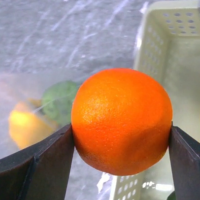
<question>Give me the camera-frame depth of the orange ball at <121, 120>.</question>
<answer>Roughly 0.121 m.</answer>
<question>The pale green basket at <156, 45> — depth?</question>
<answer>Roughly 0.287 m.</answer>
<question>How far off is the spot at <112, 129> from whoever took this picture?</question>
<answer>Roughly 0.122 m.</answer>
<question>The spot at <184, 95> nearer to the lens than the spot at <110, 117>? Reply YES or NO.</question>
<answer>NO.</answer>
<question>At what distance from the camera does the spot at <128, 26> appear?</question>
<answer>Roughly 0.365 m.</answer>
